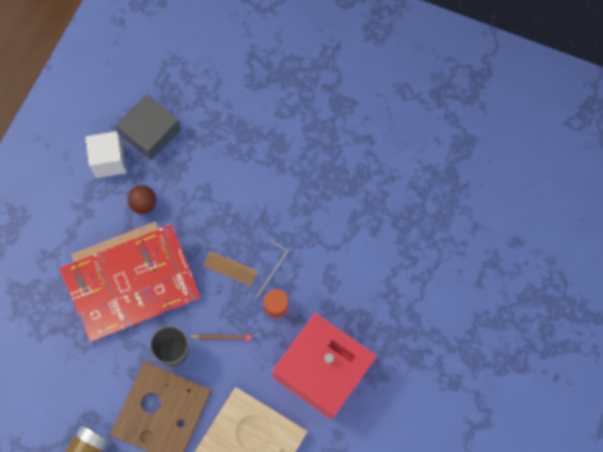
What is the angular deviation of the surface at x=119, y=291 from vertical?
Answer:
65°
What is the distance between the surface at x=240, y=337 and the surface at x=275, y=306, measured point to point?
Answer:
7 centimeters
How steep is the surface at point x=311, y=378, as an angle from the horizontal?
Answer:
0°
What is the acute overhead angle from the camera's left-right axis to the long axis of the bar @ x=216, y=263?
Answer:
23°
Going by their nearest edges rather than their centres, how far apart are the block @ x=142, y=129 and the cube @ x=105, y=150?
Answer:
1 centimeter
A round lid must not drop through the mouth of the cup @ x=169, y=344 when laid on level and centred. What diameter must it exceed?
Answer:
5 centimeters
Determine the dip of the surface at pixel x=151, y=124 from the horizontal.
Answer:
0°
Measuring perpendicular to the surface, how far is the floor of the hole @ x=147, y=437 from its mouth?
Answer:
1 centimeter
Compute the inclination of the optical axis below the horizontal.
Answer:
70°
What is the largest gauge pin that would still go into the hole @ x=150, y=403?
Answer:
3 centimeters
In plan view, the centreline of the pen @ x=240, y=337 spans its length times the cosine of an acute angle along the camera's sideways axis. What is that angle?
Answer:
0°
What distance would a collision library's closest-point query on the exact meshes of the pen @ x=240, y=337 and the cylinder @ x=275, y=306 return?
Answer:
4 centimeters
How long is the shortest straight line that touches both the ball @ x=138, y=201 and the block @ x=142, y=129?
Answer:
5 centimeters
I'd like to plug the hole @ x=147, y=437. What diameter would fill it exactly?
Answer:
2 centimeters
